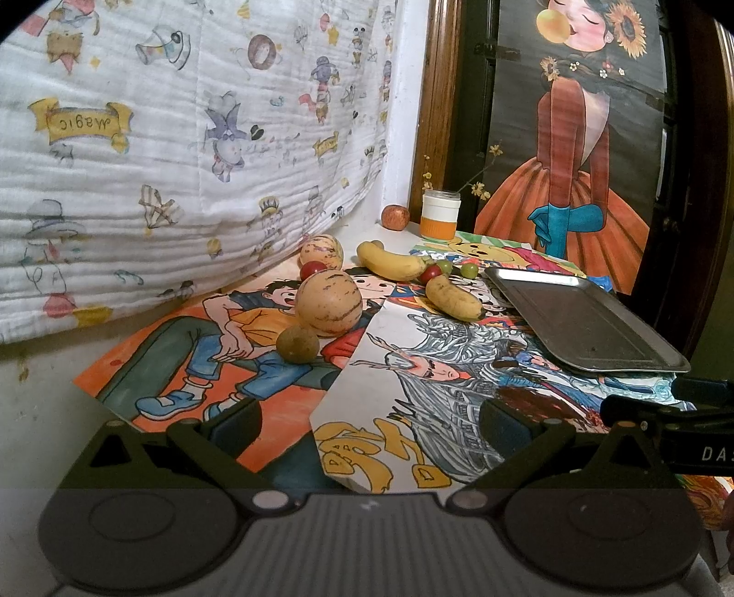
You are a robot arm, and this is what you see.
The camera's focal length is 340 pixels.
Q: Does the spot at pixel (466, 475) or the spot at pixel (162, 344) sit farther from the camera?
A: the spot at pixel (162, 344)
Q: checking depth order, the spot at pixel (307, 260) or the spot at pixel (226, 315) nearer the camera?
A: The spot at pixel (226, 315) is closest.
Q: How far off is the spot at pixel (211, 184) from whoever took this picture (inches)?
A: Roughly 8.8 in from the viewpoint.
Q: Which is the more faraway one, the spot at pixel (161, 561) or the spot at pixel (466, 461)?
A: The spot at pixel (466, 461) is deeper.
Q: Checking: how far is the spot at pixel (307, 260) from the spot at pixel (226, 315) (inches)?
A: Around 5.7 in, point to point.
